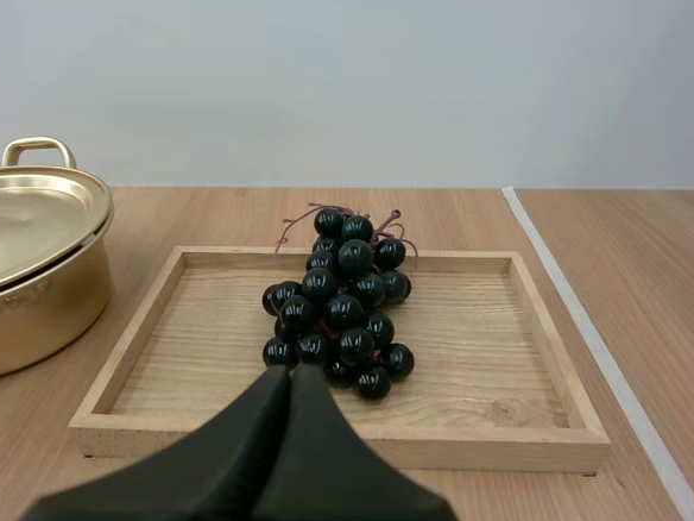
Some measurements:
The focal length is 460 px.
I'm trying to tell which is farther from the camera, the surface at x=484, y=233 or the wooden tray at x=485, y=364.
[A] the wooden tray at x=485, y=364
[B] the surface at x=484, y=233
[B] the surface at x=484, y=233
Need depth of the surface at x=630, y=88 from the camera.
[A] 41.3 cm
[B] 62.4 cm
[A] 41.3 cm
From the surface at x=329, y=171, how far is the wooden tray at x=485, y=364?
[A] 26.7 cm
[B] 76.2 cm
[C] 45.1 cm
[A] 26.7 cm
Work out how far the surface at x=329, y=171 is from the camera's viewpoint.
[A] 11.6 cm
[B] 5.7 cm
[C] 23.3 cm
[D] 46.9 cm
[D] 46.9 cm
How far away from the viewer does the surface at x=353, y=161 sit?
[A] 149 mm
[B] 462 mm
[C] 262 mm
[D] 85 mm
[B] 462 mm
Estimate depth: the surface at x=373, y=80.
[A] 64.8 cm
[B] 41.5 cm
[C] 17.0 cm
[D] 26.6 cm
[B] 41.5 cm
